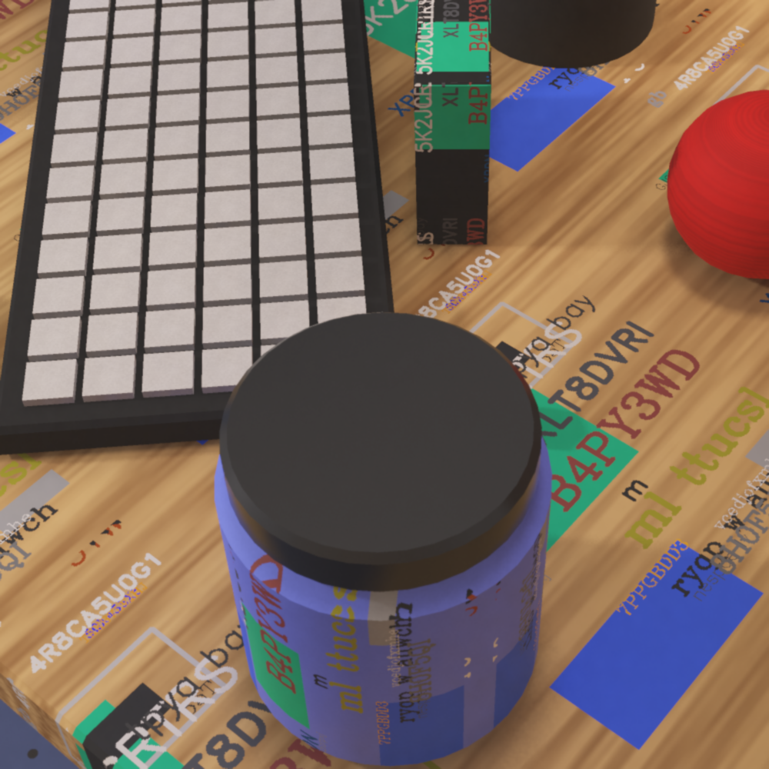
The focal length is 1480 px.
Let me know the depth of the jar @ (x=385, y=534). Roughly 33.1 cm.
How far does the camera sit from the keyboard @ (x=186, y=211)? Roughly 52.4 cm.
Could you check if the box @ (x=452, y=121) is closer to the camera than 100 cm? Yes.
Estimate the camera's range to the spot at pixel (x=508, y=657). Roughly 37.9 cm.
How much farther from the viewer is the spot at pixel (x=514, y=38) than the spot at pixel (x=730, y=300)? Roughly 8.4 cm.
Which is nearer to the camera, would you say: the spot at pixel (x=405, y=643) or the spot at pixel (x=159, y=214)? The spot at pixel (x=405, y=643).
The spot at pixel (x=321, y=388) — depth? Roughly 36.0 cm.
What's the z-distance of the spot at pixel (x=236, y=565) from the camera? Roughly 35.9 cm.
